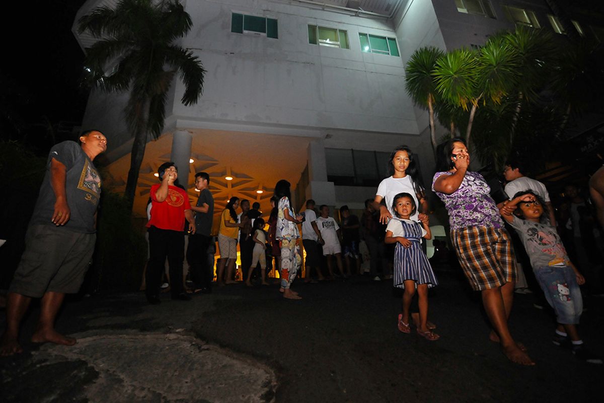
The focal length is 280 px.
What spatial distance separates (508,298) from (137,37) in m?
12.4

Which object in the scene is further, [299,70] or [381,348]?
[299,70]

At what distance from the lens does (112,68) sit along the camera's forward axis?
1430 centimetres

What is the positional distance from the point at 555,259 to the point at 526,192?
24.7 inches

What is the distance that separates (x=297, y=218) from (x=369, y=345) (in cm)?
238

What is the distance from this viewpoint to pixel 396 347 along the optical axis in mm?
2383

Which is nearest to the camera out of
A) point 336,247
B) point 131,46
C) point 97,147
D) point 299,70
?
point 97,147

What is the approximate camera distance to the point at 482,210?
2.38 metres

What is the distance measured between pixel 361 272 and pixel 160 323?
705 cm

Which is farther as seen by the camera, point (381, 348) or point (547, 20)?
point (547, 20)

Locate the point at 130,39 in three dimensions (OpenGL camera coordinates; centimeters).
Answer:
(-605, 570, -1003)

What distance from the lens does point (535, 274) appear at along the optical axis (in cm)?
261

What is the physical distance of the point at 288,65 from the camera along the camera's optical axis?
12180mm

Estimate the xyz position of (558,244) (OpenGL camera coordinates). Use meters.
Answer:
(2.31, -0.38, -2.56)

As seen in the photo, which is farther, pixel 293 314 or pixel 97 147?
pixel 293 314

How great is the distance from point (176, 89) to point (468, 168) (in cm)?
1100

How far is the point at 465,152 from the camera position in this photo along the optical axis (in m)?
2.54

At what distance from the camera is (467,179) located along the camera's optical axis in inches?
99.3

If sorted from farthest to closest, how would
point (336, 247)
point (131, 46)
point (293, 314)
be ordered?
point (131, 46) → point (336, 247) → point (293, 314)

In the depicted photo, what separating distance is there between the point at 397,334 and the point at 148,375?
2.08 metres

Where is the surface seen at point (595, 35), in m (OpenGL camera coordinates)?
(15.32, 8.65, -14.85)

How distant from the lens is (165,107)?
10914 millimetres

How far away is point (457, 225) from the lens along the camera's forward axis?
2461mm
